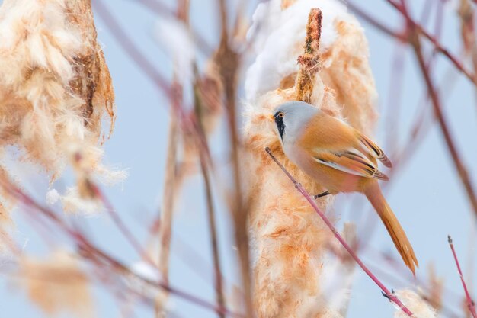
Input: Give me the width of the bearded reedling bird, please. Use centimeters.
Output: 5.2
